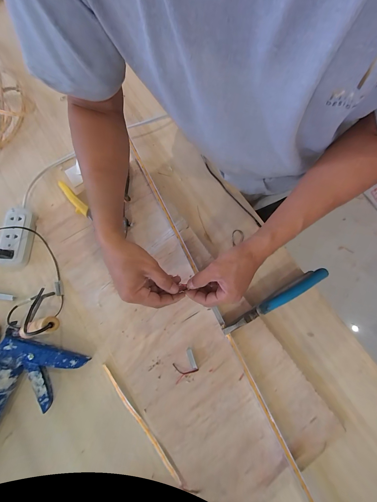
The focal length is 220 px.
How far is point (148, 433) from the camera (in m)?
0.369
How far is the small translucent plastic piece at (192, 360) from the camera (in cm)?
38.4
